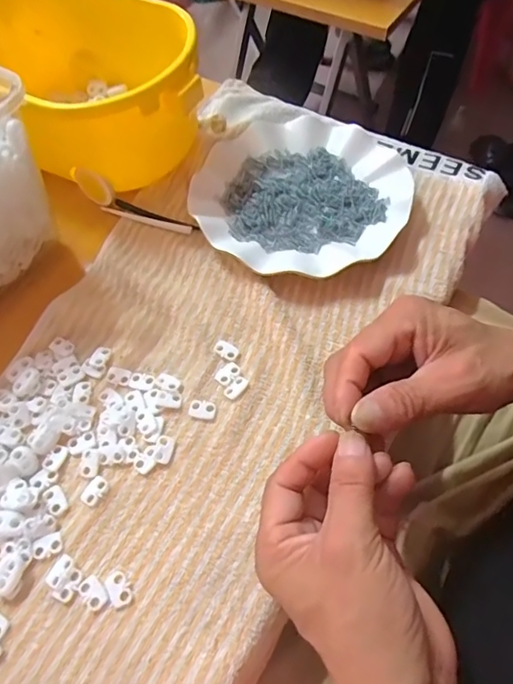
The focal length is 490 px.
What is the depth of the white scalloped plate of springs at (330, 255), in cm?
43.2
